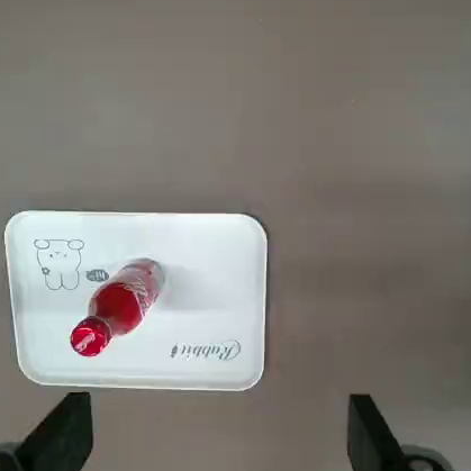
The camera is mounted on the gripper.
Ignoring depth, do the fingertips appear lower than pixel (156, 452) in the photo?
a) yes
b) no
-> b
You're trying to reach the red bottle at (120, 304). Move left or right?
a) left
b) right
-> a
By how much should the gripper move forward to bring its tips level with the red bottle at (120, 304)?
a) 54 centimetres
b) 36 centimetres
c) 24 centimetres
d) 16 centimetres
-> c
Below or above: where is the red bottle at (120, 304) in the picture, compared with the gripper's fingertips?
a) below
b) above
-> b
